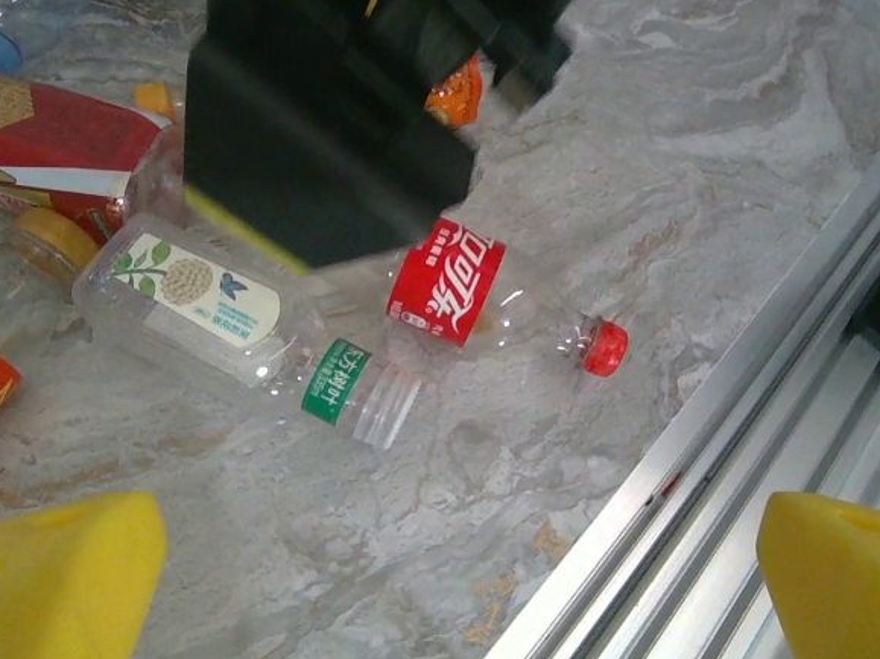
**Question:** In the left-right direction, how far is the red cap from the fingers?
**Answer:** About 8.2 cm right, I think.

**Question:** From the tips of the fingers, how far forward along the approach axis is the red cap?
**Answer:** Something like 21.1 cm.

